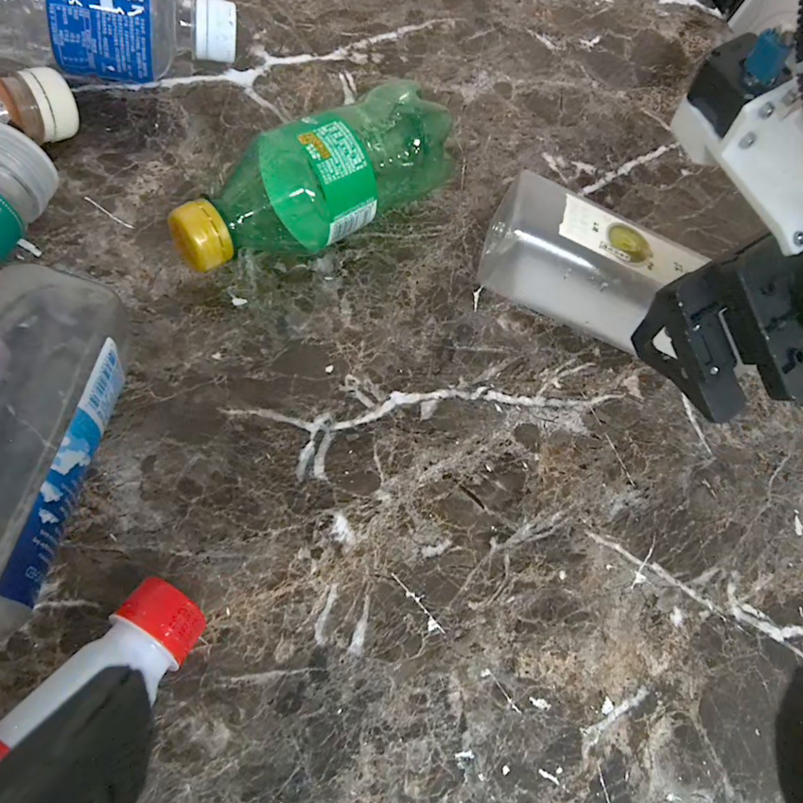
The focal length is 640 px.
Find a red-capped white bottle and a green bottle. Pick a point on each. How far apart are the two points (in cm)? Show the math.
Red-capped white bottle: pixel (155, 625), depth ~ 23.0 cm
Green bottle: pixel (357, 161), depth ~ 32.0 cm
Gap across the image ~ 19.0 cm
Depth gap = 32.0 - 23.0 = 9.0 cm
Distance = sqrt(gap across the image**2 + depth gap**2) = sqrt(19.0**2 + 9.0**2) = 21.0 cm
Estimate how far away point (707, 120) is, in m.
0.299
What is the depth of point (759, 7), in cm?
68.3
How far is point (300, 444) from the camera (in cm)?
30.7
